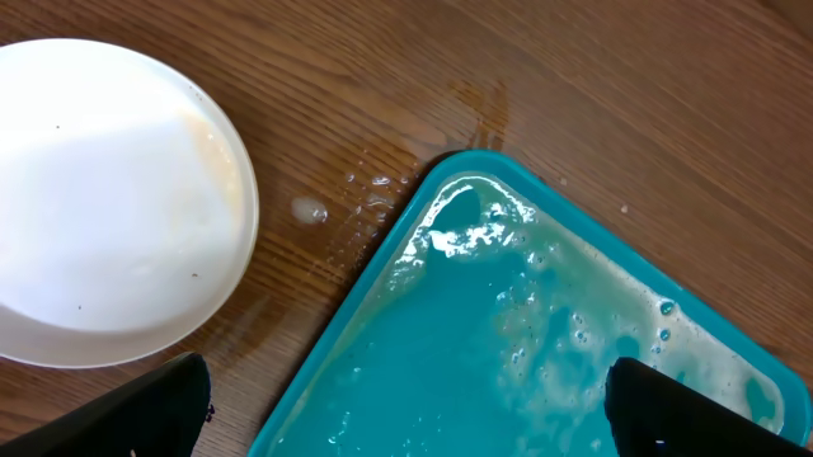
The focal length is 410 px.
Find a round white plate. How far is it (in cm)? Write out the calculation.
Pixel: (103, 202)
Edges: (130, 50), (130, 361)
Size in pixels = 361 − 50 = 311 px
Real size ≈ 18.1 cm
Depth = focal length × real size / size in pixels = 410 × 18.1 / 311 = 23.9 cm
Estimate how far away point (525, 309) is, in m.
0.316
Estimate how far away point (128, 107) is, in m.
0.254
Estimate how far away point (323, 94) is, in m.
0.287
